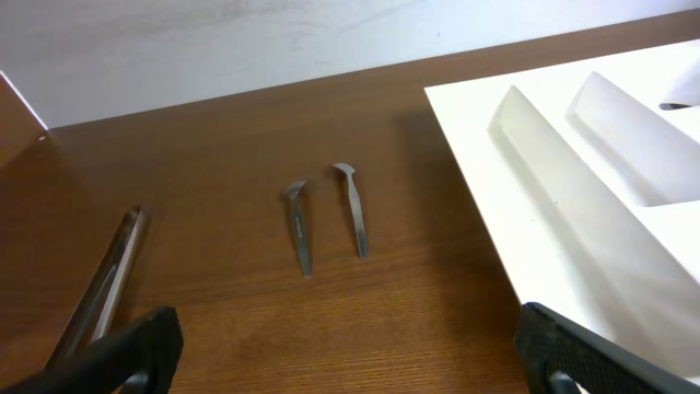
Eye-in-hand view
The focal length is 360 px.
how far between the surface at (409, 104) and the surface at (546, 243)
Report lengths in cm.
It's about 26.5 cm.
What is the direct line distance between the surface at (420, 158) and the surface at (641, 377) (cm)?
33.5 cm or so.
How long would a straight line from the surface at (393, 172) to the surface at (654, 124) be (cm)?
The distance is about 22.9 cm.
